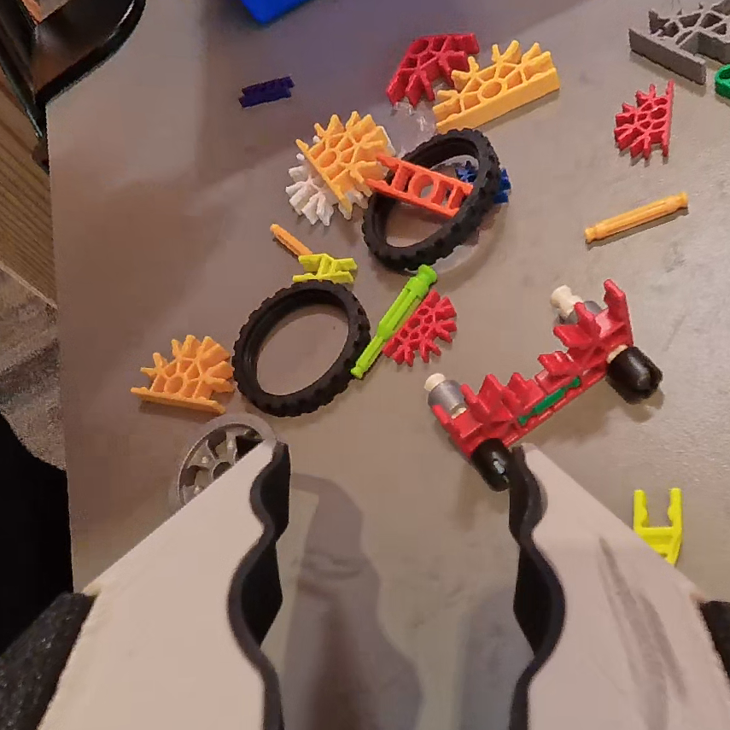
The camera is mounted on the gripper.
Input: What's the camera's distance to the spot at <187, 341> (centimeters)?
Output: Roughly 23.6 centimeters from the viewpoint.
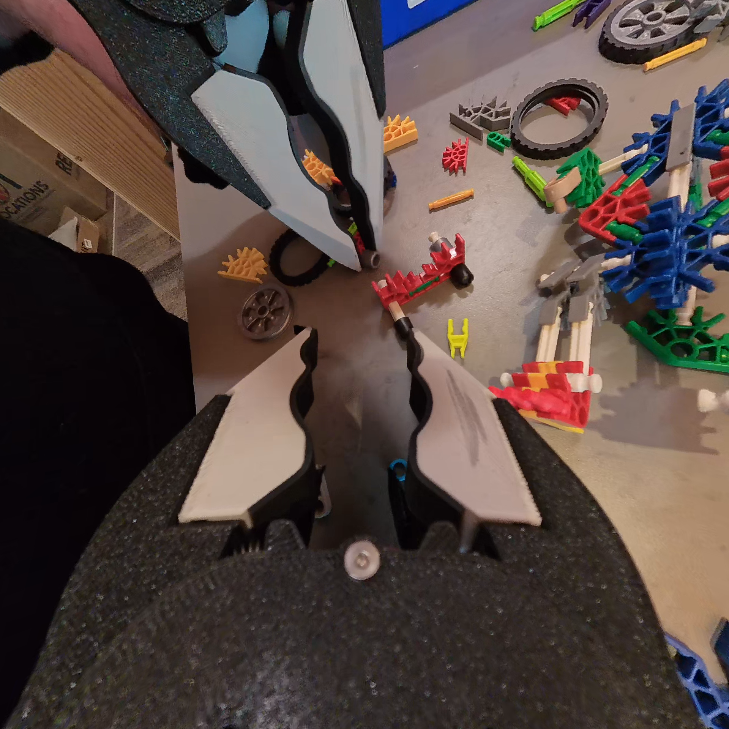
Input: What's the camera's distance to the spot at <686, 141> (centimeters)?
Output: Roughly 10.9 centimeters from the viewpoint.
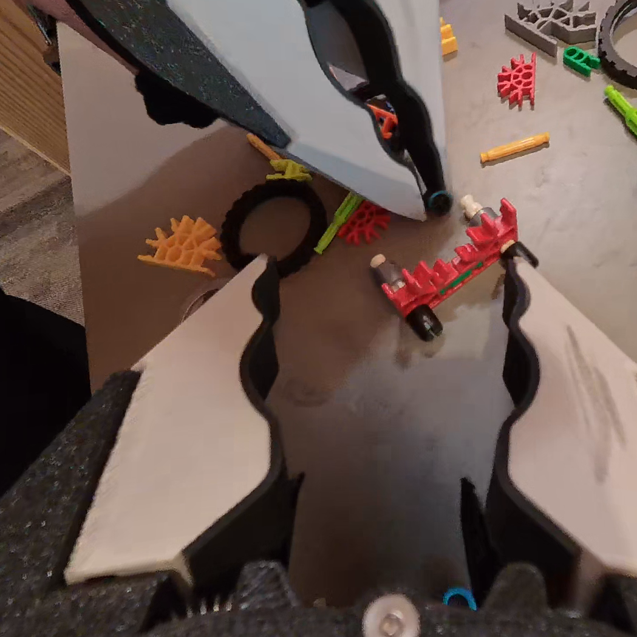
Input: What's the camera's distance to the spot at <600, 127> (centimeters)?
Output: Roughly 16.1 centimeters from the viewpoint.
